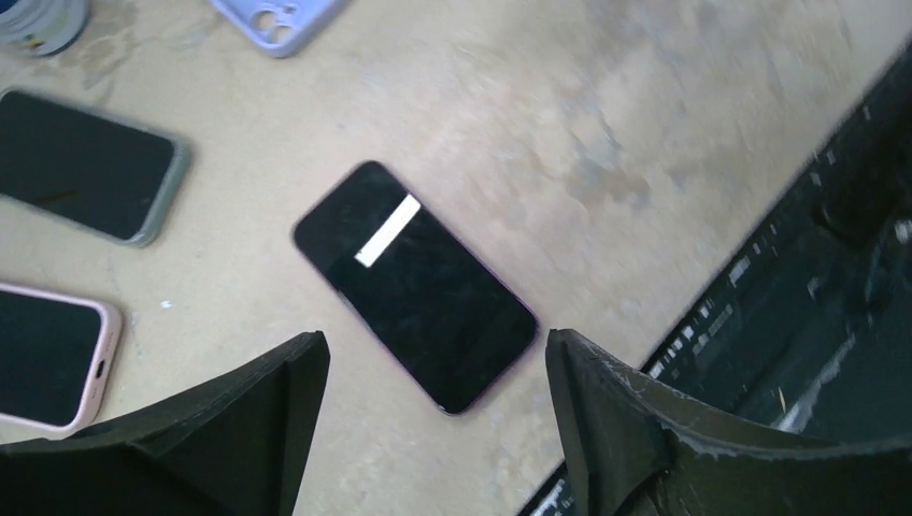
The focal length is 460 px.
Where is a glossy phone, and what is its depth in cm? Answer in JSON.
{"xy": [58, 328], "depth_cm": 27.0}
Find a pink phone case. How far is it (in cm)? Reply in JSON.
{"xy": [93, 389], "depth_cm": 26.4}
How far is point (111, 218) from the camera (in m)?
0.28
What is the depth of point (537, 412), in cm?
24.4
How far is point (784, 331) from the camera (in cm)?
23.3
